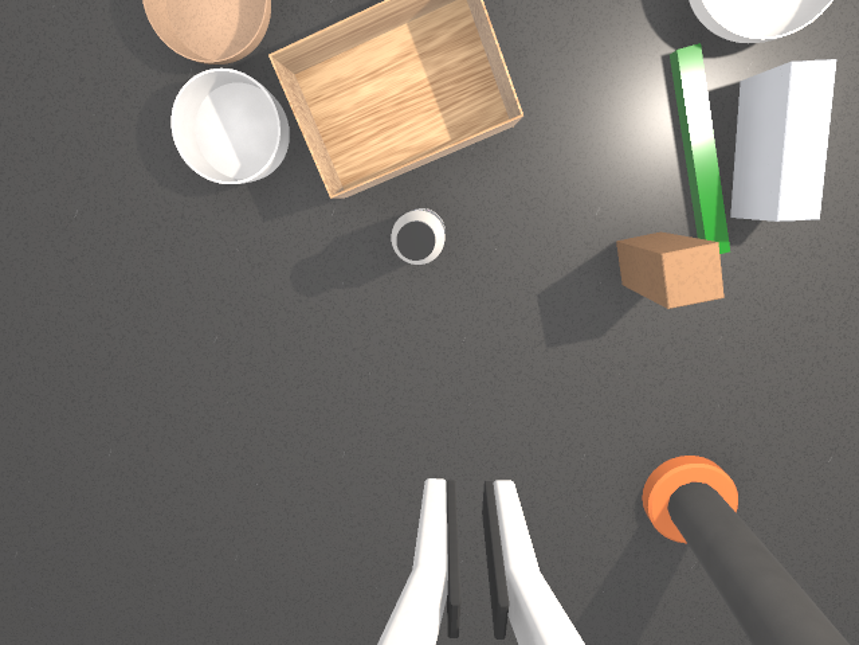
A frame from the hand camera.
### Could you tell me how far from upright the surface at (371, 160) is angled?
~90 deg

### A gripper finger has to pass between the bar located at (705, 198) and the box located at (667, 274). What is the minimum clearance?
~3.2 cm

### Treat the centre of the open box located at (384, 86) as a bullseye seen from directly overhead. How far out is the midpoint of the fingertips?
~15.9 cm

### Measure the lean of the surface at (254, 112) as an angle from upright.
~90 deg

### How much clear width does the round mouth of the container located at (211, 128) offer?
~9.0 cm

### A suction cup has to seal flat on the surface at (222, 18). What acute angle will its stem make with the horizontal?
~90 deg

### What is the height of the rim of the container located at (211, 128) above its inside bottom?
~3.6 cm

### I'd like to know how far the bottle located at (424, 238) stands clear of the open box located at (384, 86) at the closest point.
~3.4 cm

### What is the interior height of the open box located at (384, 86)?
~7.0 cm

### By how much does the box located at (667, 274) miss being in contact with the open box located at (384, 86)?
~14.3 cm

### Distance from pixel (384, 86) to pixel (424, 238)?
~16.9 cm

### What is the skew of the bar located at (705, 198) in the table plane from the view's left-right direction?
~75 deg

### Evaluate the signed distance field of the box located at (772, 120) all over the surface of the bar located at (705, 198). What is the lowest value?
~1.2 cm

